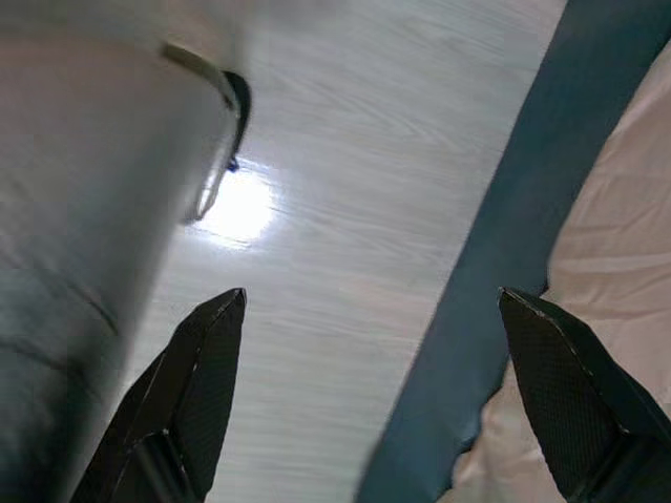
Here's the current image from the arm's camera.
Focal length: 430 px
* **pixel (362, 168) z-depth:** 59.9 centimetres
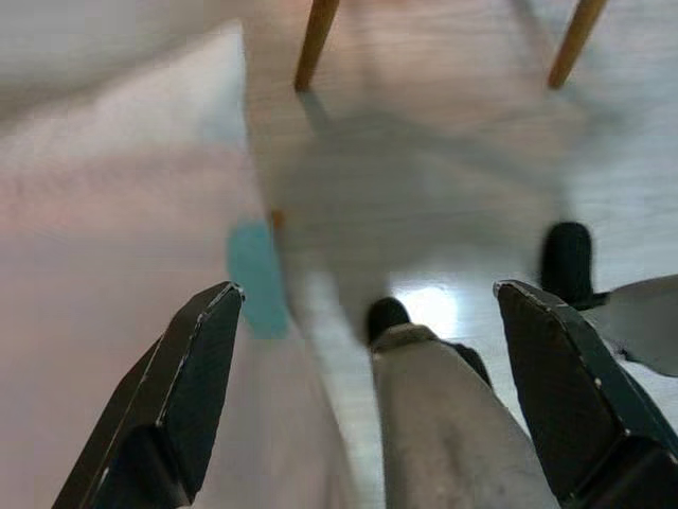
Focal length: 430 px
* **pixel (606, 276) z-depth:** 60.8 centimetres
